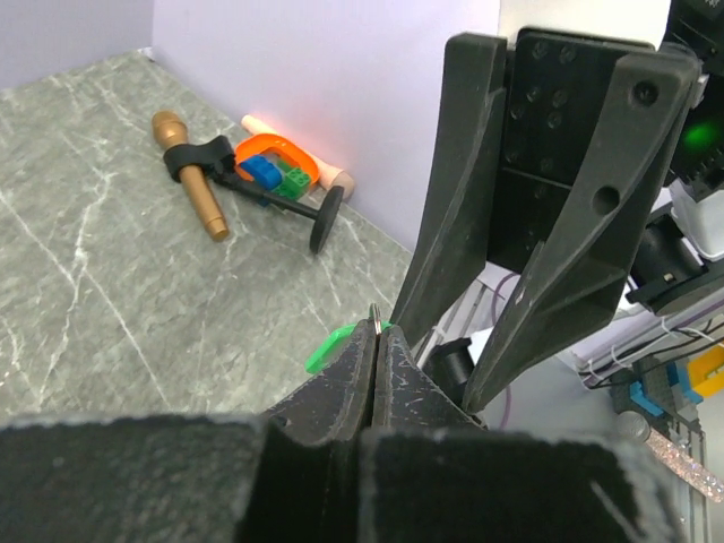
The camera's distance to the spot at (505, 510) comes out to 1.2 inches.
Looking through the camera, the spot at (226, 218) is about 29.8 inches away.
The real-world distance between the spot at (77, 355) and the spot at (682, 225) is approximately 24.9 inches.
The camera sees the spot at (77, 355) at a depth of 22.1 inches.
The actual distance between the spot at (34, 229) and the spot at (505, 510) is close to 28.7 inches.
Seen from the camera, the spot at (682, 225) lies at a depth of 16.1 inches.
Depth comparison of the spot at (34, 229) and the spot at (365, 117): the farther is the spot at (365, 117).
